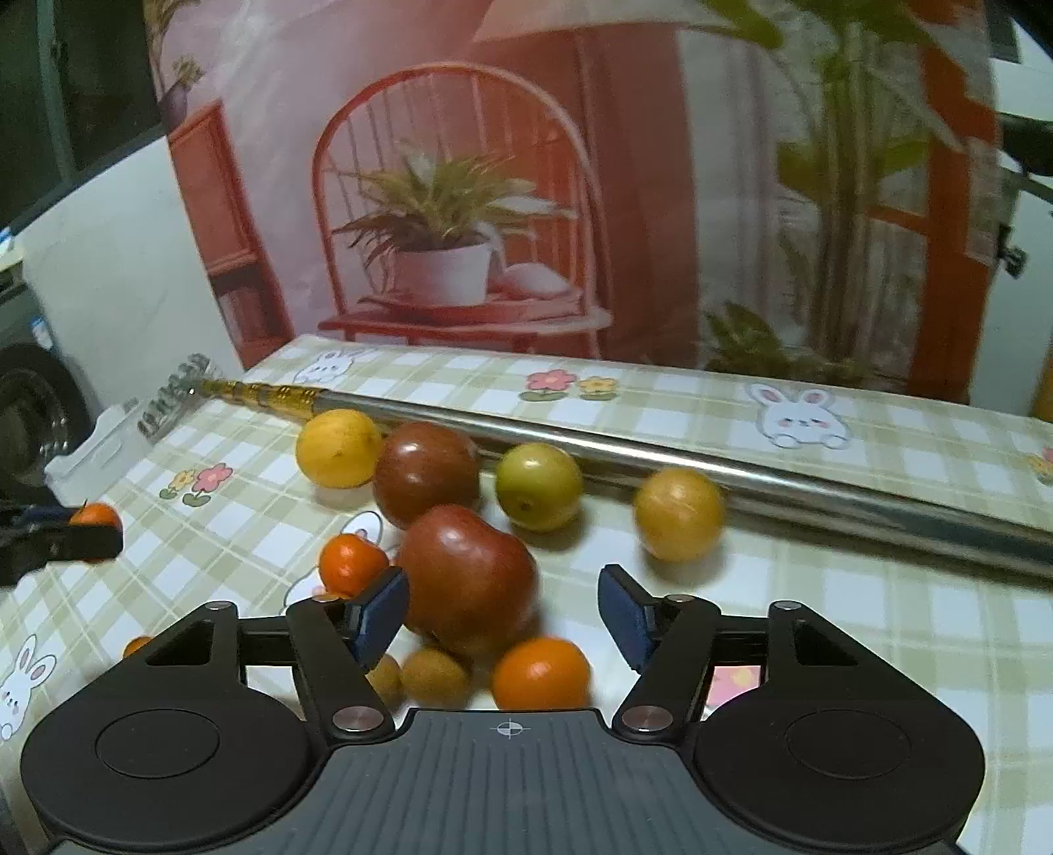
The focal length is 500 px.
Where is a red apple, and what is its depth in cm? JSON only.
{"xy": [469, 579], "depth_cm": 19.1}
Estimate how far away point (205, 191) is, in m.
0.648
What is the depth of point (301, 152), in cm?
56.5
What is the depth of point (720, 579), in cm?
22.4
